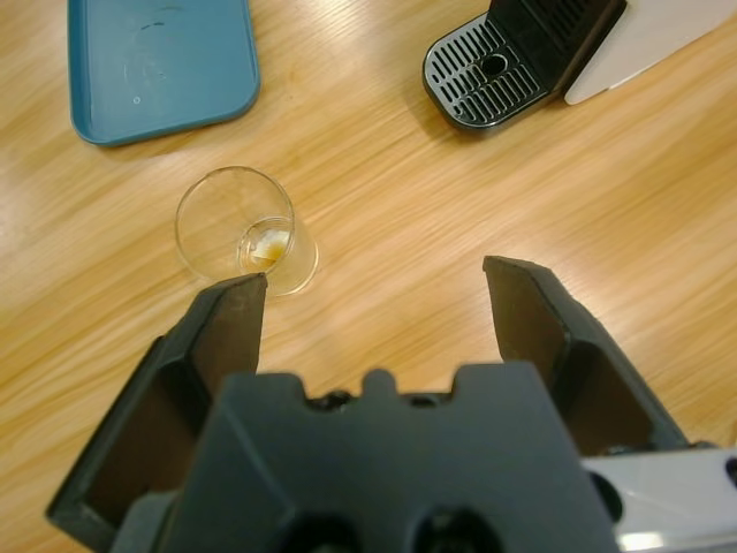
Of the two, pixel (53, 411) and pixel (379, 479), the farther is pixel (53, 411).
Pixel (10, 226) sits 295 mm from the camera.
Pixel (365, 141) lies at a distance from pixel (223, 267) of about 158 mm.
